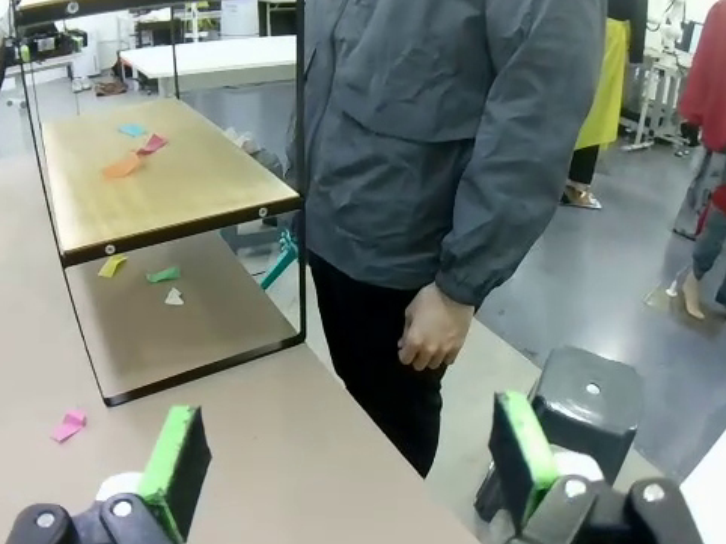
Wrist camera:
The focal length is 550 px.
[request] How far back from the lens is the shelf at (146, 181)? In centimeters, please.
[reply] 47.2 centimetres
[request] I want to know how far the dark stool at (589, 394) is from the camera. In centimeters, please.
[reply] 110.5 centimetres
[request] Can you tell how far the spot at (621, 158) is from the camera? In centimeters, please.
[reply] 375.9 centimetres
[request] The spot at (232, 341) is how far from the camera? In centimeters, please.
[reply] 54.2 centimetres
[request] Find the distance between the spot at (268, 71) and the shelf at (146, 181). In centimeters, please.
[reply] 155.9 centimetres
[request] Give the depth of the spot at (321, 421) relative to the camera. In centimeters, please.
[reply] 45.9 centimetres
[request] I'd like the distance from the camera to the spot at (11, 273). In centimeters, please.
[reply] 60.9 centimetres
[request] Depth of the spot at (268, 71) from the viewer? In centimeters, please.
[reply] 188.2 centimetres
